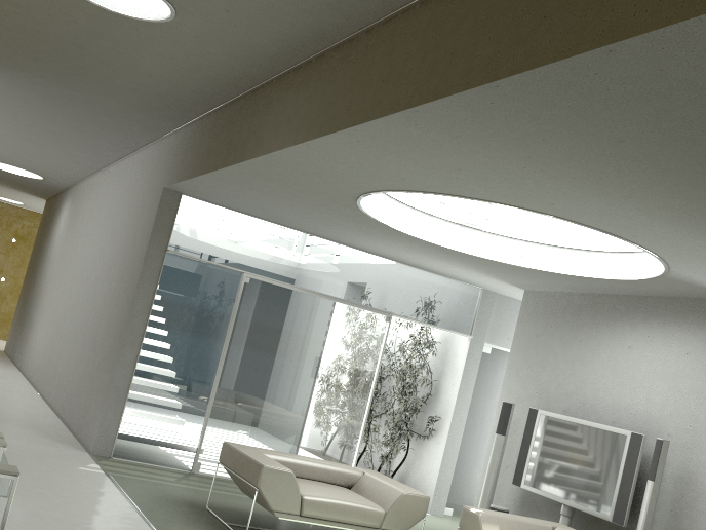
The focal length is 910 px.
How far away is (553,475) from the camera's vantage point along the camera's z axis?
833 cm

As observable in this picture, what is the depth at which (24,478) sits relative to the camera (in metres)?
6.96

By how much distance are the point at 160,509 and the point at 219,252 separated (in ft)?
10.1

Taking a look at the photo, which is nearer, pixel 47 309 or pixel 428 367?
pixel 428 367

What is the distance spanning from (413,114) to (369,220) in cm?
346

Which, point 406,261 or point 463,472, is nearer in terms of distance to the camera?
point 406,261

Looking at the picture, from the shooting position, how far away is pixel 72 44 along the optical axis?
23.3ft

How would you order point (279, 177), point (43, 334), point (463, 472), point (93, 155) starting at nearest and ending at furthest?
1. point (279, 177)
2. point (463, 472)
3. point (93, 155)
4. point (43, 334)

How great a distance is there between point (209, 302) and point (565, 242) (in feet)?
11.8

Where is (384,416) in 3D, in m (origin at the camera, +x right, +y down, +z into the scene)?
(0.41, 2.00, 11.97)

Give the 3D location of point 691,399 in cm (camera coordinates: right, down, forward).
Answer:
(279, 110, 742)

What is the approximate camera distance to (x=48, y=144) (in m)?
12.1

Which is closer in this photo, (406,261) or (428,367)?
(406,261)

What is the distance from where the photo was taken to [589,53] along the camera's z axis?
10.7 ft

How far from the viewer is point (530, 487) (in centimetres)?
857

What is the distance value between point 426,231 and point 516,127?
155 inches

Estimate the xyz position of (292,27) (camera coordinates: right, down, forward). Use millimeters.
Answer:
(-357, -1417, 5500)

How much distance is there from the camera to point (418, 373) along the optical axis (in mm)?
10786

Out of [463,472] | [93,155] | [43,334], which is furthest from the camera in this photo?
[43,334]

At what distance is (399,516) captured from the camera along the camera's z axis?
23.4 ft

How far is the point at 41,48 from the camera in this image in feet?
24.5

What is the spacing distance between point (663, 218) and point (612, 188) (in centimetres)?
56

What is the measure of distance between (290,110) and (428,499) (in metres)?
3.28
